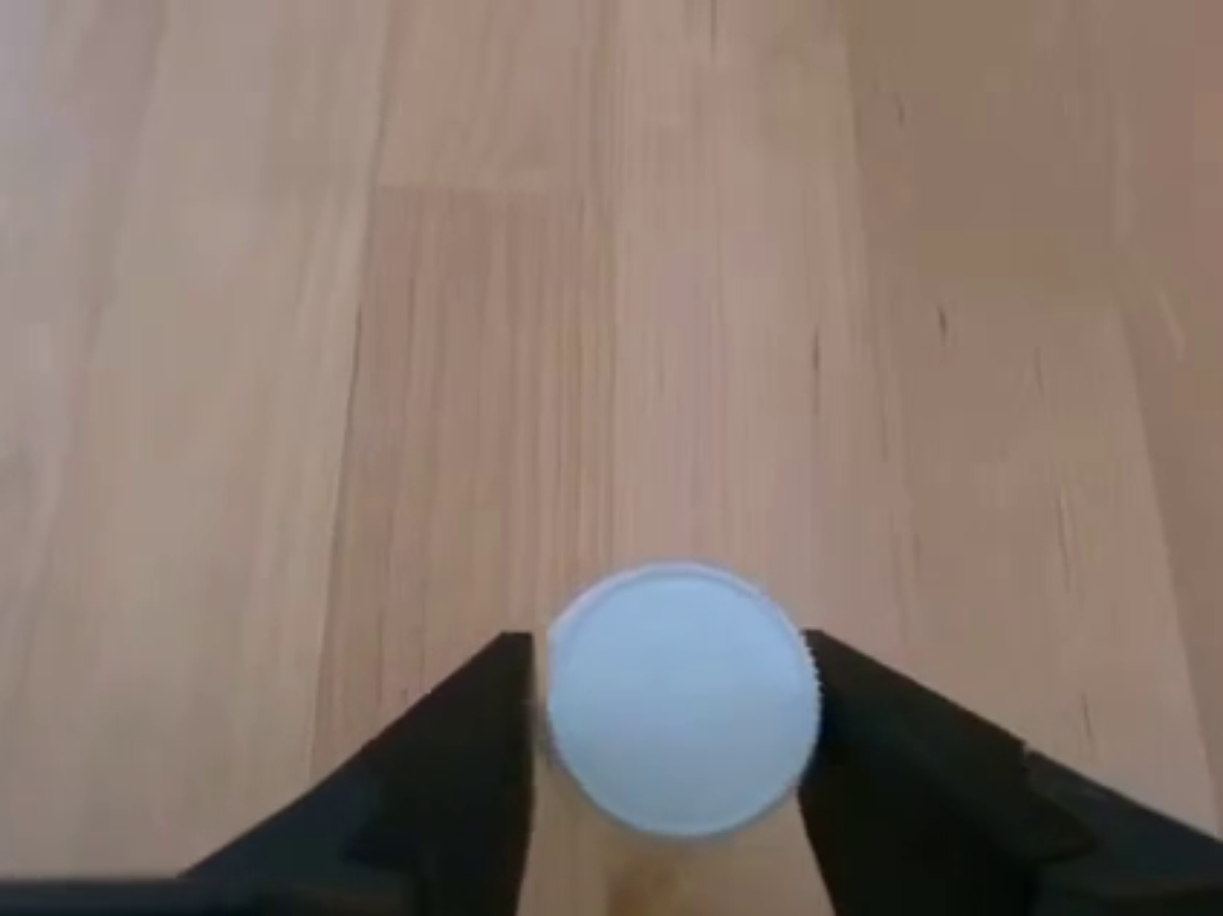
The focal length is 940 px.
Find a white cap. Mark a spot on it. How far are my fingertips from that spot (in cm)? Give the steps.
Where the fingertips would meet: pixel (681, 679), depth ≈ 10.9 cm
White cap: pixel (680, 660), depth ≈ 8.8 cm
Forward = object depth - fingertip depth = 8.8 - 10.9 = -2.1 cm
Right of the fingertips ≈ -0.2 cm
Down from the fingertips ≈ -0.5 cm
Distance = √(forward² + right² + down²) = √((-2.1)² + (-0.2)² + (-0.5)²) = 2.2 cm
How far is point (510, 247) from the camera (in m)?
0.18
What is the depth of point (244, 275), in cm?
17.6
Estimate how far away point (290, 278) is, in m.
0.18
